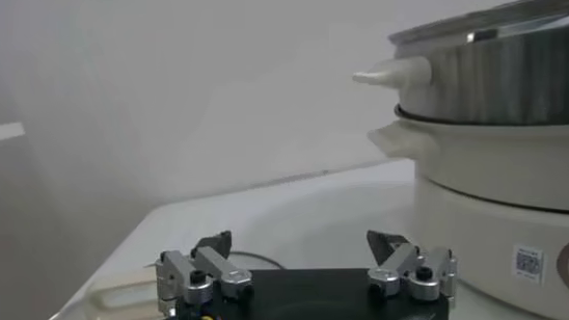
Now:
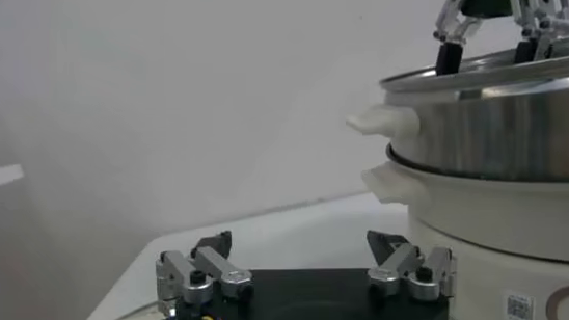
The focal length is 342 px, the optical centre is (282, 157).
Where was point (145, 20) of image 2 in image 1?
out of view
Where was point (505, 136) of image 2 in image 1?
[522, 77]
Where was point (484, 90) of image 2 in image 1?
[500, 29]
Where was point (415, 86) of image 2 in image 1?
[428, 32]
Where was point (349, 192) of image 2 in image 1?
[353, 167]
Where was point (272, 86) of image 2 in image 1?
[278, 55]
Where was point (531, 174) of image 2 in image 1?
[549, 117]
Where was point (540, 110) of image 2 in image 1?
[562, 46]
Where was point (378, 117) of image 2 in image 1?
[387, 67]
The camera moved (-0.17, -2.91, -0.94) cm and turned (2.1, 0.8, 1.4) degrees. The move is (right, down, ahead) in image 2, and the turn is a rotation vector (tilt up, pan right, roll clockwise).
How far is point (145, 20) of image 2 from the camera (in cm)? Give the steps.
Match in image 1: out of view, so can't triangulate
Estimated depth ≈ 59.1 cm
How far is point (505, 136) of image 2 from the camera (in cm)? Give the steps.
Match in image 1: (522, 77)
Lens distortion: small
Without the rotation = (522, 77) rotated by (-2.1, -0.8, -1.4) degrees = (511, 85)
Disparity in y = 85 - 136 = -51 px
Pixels from centre = 85 - 157 = -72 px
Depth = (focal length · move down - pixels from centre · move ahead) / disparity = (342 · (-2.91) - (-72) · (-0.94)) / (-51) = (-995.22 - 67.68) / (-51) = -1062.9 / (-51) = 20.8 cm
